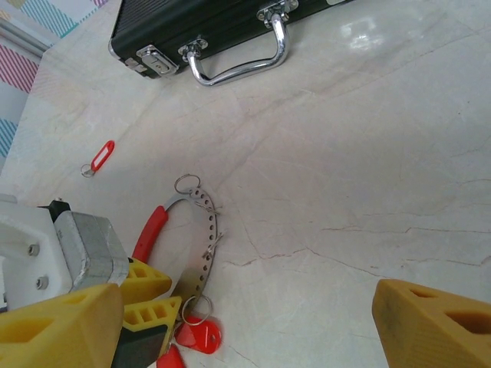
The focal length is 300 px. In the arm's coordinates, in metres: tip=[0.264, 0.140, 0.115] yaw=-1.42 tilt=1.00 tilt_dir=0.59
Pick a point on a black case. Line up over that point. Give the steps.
Black case: pixel (230, 23)
Going straight down, the gripper lands at: (348, 305)
Error right in the image ≈ -0.057 m
Error up in the image ≈ 0.231 m
Image right, in the arm's axes = (cos(yaw), sin(yaw)) = (cos(-1.42), sin(-1.42)) = (0.150, -0.989)
Image up, in the arm's axes = (-sin(yaw), cos(yaw)) = (0.989, 0.150)
Move = error right × image right + error up × image up = -0.057 × (0.150, -0.989) + 0.231 × (0.989, 0.150) = (0.220, 0.091) m
Goal = tip + move = (0.264, 0.140) + (0.220, 0.091) = (0.484, 0.231) m
Length of the move = √(0.220² + 0.091²) = 0.238 m
Lined up already (within 0.02 m)? 0.238 ≥ 0.02, so no
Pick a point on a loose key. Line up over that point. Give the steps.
Loose key: pixel (100, 157)
Going straight down, the gripper lands at: (348, 305)
Error right in the image ≈ -0.293 m
Error up in the image ≈ 0.187 m
Image right, in the arm's axes = (cos(yaw), sin(yaw)) = (cos(-1.42), sin(-1.42)) = (0.150, -0.989)
Image up, in the arm's axes = (-sin(yaw), cos(yaw)) = (0.989, 0.150)
Move = error right × image right + error up × image up = -0.293 × (0.150, -0.989) + 0.187 × (0.989, 0.150) = (0.141, 0.318) m
Goal = tip + move = (0.264, 0.140) + (0.141, 0.318) = (0.405, 0.458) m
Length of the move = √(0.141² + 0.318²) = 0.348 m
Lined up already (within 0.02 m)? 0.348 ≥ 0.02, so no
